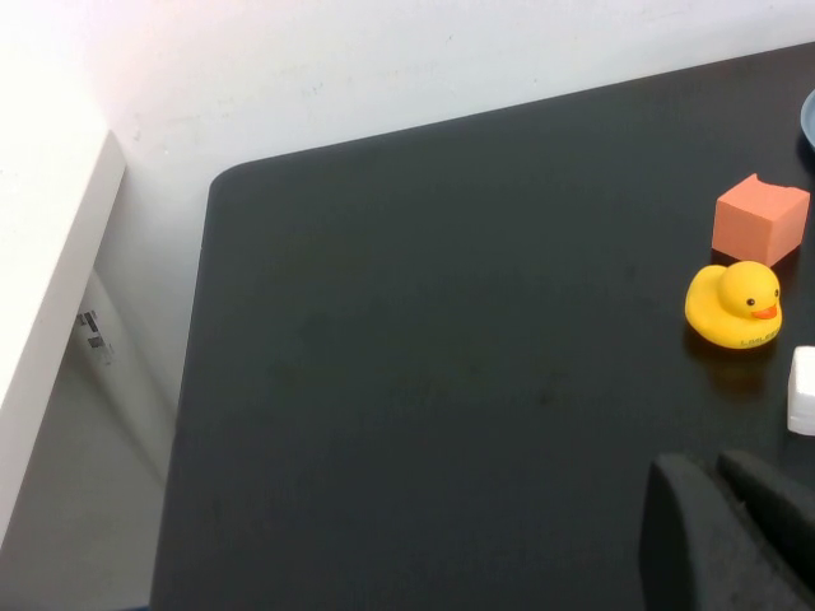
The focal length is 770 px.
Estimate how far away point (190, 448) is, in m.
0.453
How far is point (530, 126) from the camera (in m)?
0.701
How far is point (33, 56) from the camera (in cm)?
66.9
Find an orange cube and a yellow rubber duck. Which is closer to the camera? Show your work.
Orange cube: at (760, 220), depth ~ 47.8 cm
Yellow rubber duck: at (735, 307), depth ~ 42.9 cm
Depths: 42.9 < 47.8
Closer to the camera: yellow rubber duck
